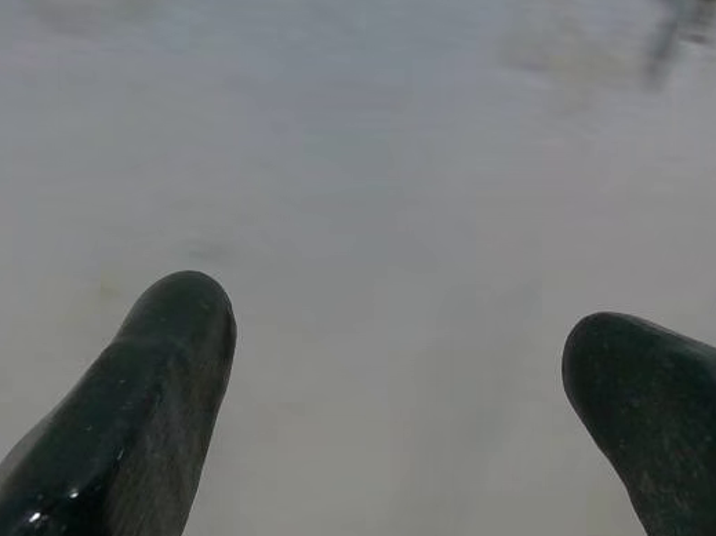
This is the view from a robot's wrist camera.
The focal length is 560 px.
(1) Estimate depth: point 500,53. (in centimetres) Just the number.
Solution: 33.5
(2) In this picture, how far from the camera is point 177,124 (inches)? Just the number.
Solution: 12.6
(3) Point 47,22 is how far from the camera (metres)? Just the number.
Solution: 0.281
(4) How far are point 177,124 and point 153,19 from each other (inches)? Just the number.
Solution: 2.2
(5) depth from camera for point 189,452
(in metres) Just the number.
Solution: 0.078
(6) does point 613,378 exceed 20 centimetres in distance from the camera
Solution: No.
